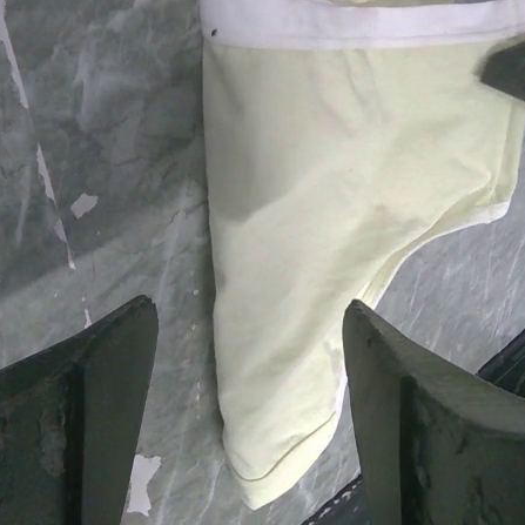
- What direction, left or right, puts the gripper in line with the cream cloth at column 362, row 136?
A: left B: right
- B: right
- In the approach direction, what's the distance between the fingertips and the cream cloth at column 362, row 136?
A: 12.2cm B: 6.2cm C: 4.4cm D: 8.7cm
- D: 8.7cm
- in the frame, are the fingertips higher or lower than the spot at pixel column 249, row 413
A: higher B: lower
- A: higher
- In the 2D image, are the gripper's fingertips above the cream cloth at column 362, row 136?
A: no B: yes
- A: no
